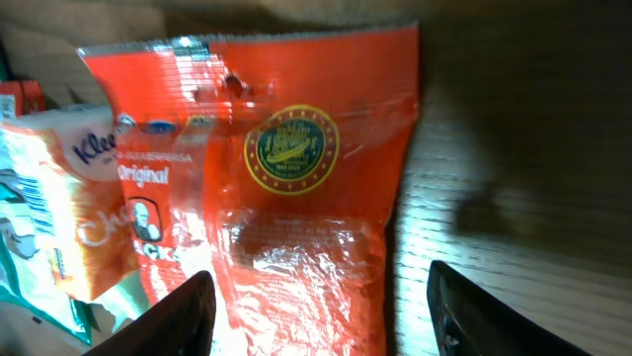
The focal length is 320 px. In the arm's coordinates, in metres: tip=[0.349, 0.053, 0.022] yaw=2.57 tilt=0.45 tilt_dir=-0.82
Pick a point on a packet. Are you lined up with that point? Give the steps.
Packet: at (267, 120)
Going straight down, the gripper lands at: (317, 287)
Offset right in the picture ≈ -0.022 m
Offset up in the picture ≈ 0.048 m
Picture right, in the arm's axes = (cos(yaw), sin(yaw)) = (cos(2.57), sin(2.57)) = (-0.841, 0.541)
Picture up, in the arm's axes = (-sin(yaw), cos(yaw)) = (-0.541, -0.841)
Move = offset right × picture right + offset up × picture up = -0.022 × (-0.841, 0.541) + 0.048 × (-0.541, -0.841) = (-0.007, -0.052) m
Goal = tip + move = (0.349, 0.053) + (-0.007, -0.052) = (0.342, 0.001) m
Distance to move = √((-0.007)² + (-0.052)²) = 0.052 m
Lined up (within 0.02 m)? 0.052 ≥ 0.02, so no
